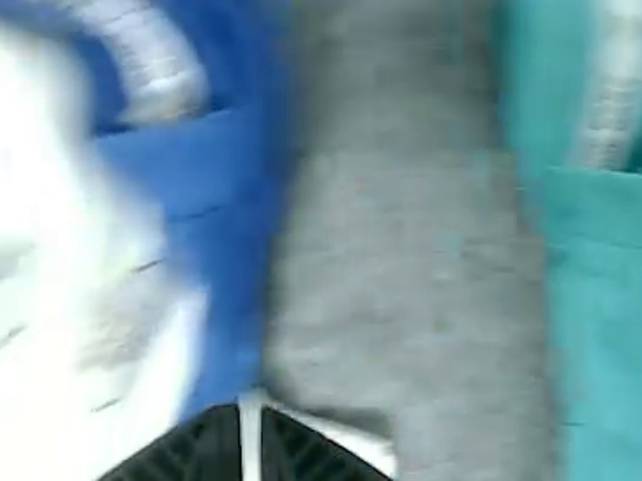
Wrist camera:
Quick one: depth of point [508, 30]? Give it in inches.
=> About 7.5 in
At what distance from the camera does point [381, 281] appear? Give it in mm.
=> About 224 mm
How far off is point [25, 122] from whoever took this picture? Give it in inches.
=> About 5.3 in
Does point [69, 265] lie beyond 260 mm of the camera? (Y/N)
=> N
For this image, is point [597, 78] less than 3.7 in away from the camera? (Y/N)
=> N
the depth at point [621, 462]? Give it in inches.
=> About 9.0 in
